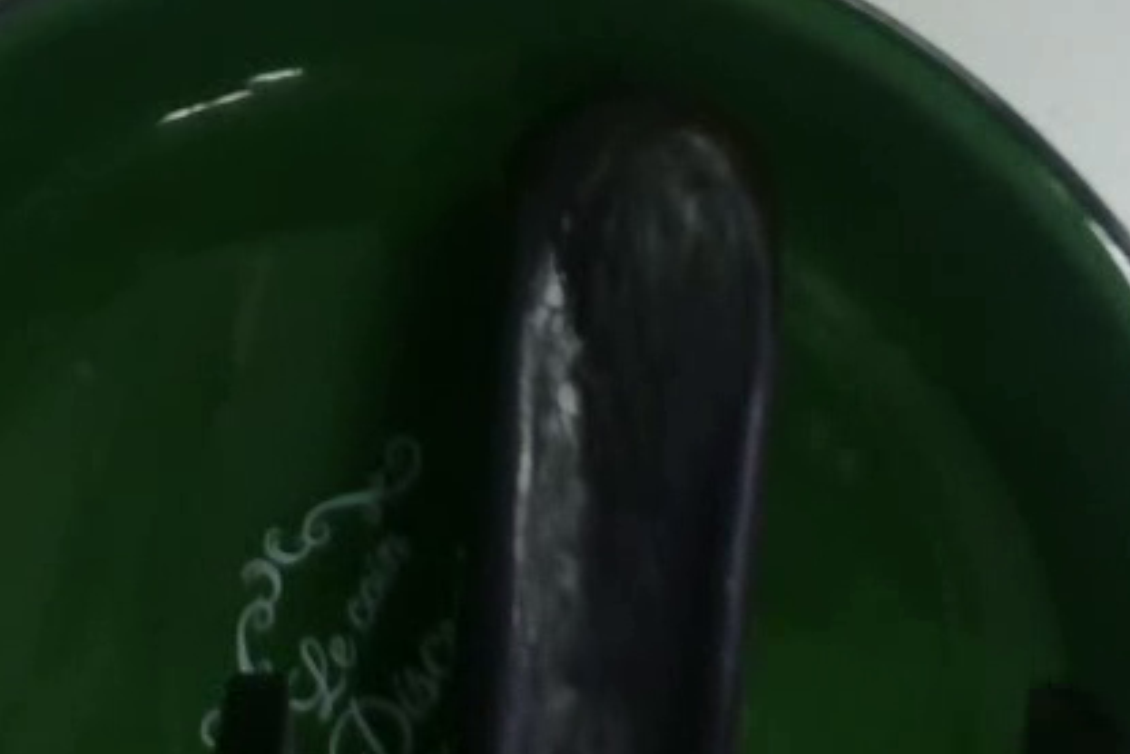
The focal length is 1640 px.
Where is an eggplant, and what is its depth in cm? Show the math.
Pixel: (638, 325)
Endpoints: (489, 529), (749, 555)
Size in the image = sqrt((749 - 489)^2 + (555 - 529)^2) = 261 px
Physical size: about 3.2 cm
Depth = focal length * physical size / size in the image = 1640 * 3.2 / 261 = 20.1 cm
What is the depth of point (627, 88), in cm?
22.2
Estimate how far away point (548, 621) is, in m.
0.201
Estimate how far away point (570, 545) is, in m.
0.203
